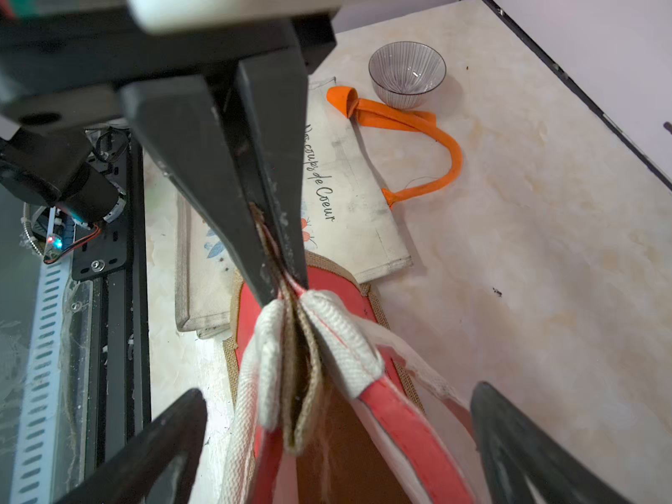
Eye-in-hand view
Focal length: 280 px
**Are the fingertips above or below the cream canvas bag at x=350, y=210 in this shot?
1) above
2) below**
2

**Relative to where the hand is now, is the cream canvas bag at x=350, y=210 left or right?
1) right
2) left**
1

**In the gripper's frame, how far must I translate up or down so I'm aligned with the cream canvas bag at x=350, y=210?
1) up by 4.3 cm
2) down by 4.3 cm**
2

